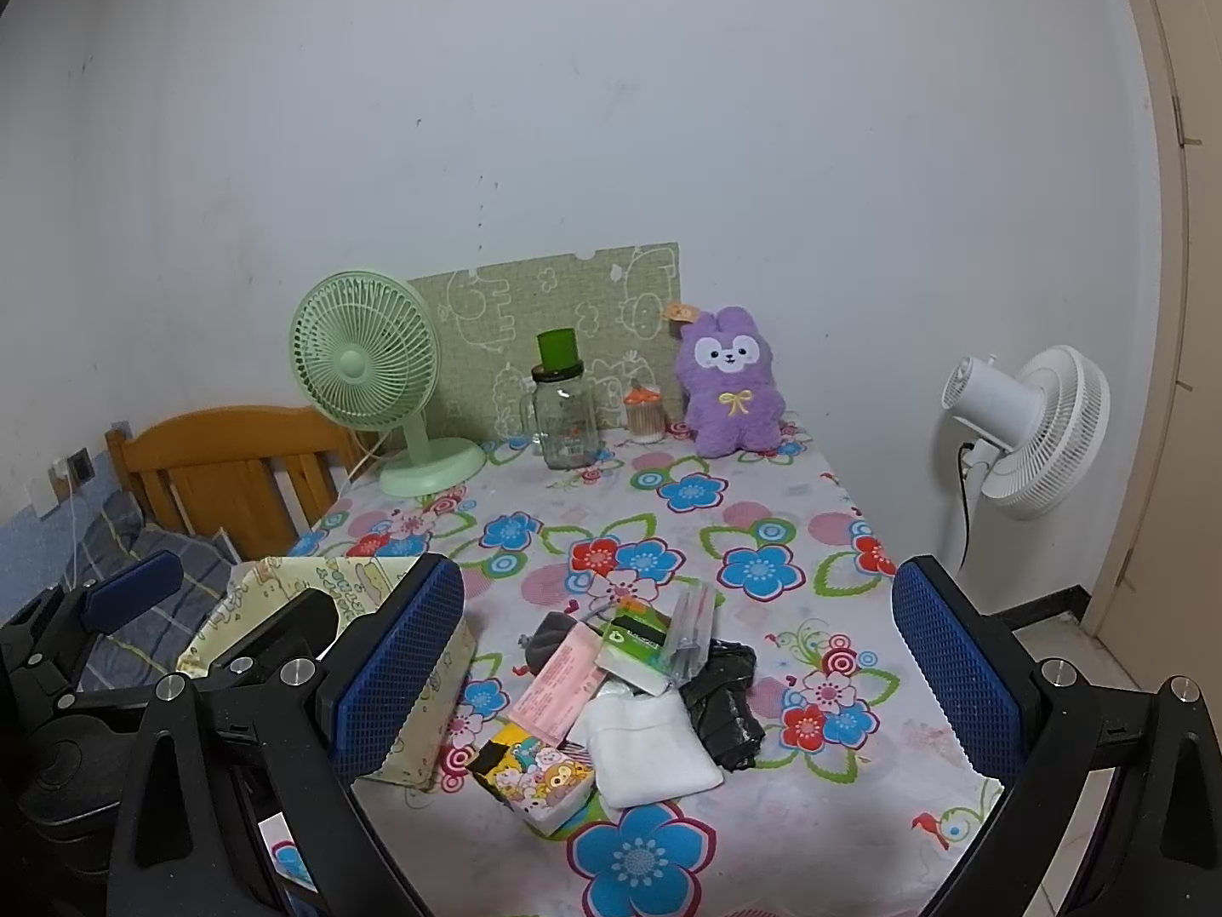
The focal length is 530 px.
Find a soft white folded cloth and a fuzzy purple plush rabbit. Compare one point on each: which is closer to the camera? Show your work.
Soft white folded cloth: pixel (651, 751), depth: about 27.4 cm
Fuzzy purple plush rabbit: pixel (731, 381), depth: about 70.6 cm
Compare the depths: 27.4 < 70.6
Closer to the camera: soft white folded cloth
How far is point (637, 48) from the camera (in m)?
0.645
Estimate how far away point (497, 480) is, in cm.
70.1
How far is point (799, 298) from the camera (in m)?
0.792
